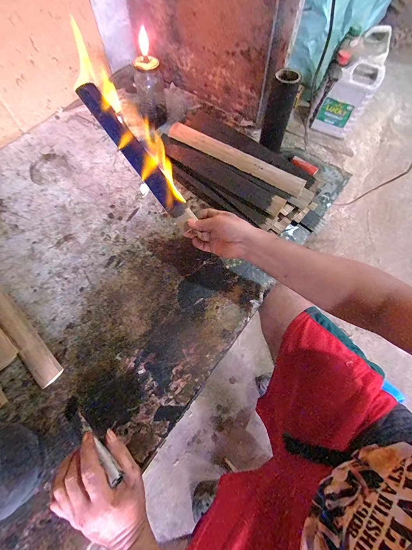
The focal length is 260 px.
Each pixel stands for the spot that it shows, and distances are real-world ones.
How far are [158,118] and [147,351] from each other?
594 millimetres

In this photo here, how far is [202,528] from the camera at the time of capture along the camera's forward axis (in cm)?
47.1

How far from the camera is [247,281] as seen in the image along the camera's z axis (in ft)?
1.695

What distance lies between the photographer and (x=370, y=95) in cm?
83.3

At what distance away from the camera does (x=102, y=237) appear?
0.557 m

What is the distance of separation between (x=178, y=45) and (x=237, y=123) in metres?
0.241

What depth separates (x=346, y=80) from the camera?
829 mm

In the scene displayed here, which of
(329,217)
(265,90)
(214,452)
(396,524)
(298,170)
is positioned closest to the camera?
(396,524)

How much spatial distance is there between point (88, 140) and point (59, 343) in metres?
0.516

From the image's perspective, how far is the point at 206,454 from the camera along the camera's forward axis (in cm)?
82.7

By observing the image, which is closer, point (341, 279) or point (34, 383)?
point (341, 279)

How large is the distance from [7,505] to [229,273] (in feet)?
1.503

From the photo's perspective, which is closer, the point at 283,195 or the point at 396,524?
the point at 396,524

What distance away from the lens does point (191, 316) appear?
48.3 cm

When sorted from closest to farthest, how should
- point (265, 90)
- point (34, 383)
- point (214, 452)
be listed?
point (34, 383), point (265, 90), point (214, 452)

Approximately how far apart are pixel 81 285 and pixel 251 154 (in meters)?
0.458

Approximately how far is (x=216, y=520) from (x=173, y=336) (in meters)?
0.337

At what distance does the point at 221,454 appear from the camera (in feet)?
2.714

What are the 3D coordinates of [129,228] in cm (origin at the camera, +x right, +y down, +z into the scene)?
(-16.7, -10.2, 56.7)

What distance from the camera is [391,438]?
1.377ft

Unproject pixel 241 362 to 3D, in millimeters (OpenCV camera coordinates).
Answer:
(129, 320, 949)

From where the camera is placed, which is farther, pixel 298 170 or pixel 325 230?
pixel 325 230

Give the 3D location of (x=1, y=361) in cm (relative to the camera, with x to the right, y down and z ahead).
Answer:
(-33.6, 14.2, 42.6)
